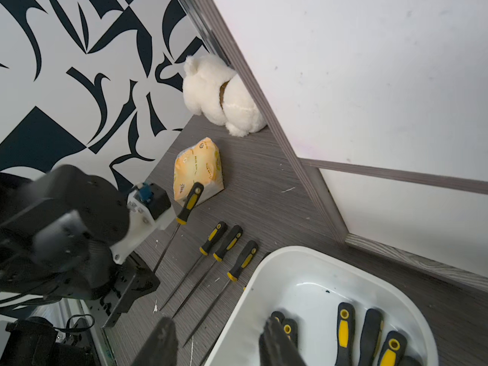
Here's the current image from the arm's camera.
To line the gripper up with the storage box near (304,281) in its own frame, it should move 98 mm right and 146 mm down.
